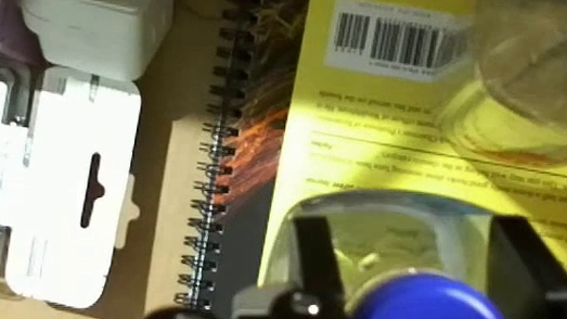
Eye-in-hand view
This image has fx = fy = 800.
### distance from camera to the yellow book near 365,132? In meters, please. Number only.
0.313

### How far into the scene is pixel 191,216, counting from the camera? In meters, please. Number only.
0.348

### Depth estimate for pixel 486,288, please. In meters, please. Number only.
0.174

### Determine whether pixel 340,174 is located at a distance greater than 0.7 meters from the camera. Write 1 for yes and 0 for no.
0

